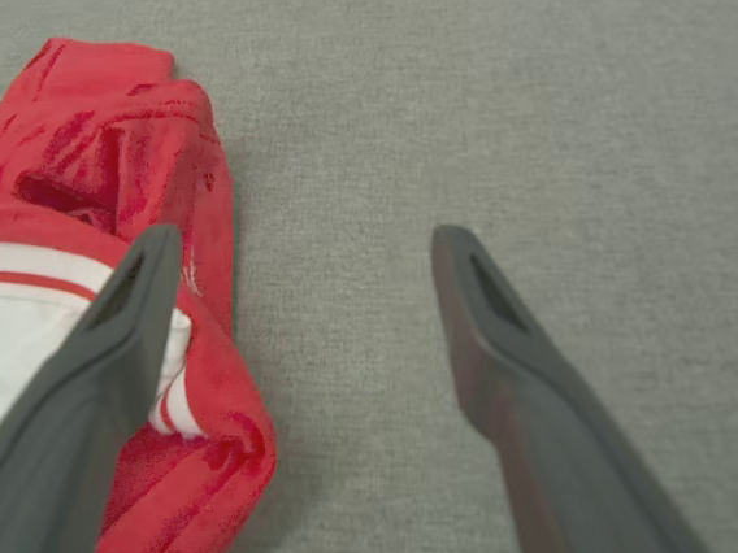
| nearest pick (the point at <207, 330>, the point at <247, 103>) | point at <207, 330> |
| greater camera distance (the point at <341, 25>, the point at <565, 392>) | point at <341, 25> |
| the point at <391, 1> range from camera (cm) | 32 |
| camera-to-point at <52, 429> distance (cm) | 7 |
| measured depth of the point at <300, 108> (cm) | 27 |
